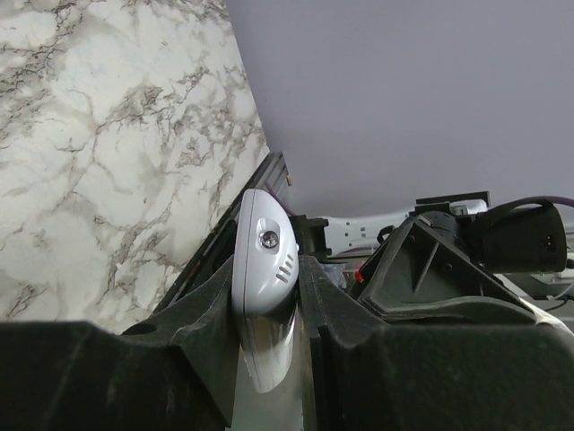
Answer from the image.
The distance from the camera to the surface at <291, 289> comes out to 11.2 cm.
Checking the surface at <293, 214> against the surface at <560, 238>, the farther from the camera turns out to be the surface at <293, 214>.
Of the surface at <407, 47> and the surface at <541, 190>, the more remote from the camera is the surface at <541, 190>.
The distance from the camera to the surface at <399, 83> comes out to 69.3 cm.
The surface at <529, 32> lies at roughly 60.4 cm from the camera.
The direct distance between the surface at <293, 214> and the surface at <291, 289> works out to 79.3 cm.
